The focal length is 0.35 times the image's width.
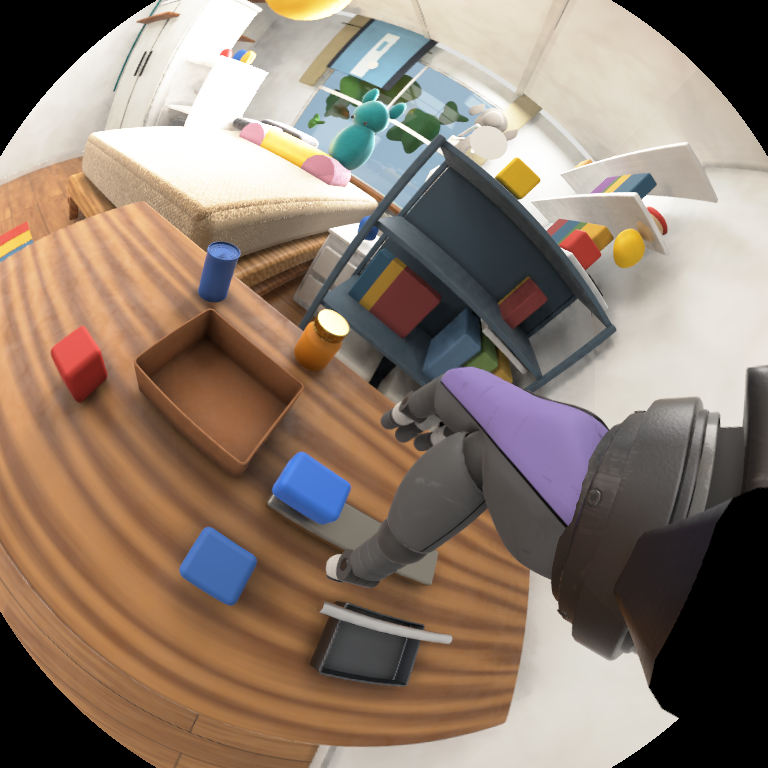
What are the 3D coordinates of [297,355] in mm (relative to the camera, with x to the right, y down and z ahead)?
(-143, -47, 427)

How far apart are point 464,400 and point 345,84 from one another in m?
3.881

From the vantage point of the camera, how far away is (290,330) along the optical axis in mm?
464

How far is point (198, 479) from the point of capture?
24.4cm

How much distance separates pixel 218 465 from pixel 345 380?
26.9cm

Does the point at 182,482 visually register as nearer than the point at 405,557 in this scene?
No

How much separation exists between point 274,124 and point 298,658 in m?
3.060

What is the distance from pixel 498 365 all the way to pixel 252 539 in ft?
3.602

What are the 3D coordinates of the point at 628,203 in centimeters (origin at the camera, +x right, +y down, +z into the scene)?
(92.7, -68.4, 54.4)

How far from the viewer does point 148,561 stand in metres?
0.155

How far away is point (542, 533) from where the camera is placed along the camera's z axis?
46 mm

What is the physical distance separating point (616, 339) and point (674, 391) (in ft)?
1.261

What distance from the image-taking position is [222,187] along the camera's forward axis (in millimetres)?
747

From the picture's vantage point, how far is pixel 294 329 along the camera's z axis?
472mm

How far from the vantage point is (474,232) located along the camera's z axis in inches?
41.79

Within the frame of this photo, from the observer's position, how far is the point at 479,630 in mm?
316

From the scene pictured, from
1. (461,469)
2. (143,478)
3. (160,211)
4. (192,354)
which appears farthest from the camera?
(160,211)

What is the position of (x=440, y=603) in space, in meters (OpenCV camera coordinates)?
(0.090, 0.348, 0.321)

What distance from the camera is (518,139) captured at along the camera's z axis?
1745 mm

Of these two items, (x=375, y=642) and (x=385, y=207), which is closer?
(x=375, y=642)

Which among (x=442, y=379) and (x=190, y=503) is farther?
(x=190, y=503)

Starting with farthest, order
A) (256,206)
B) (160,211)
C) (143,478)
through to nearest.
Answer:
(256,206) → (160,211) → (143,478)

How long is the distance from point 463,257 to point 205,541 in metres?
1.341
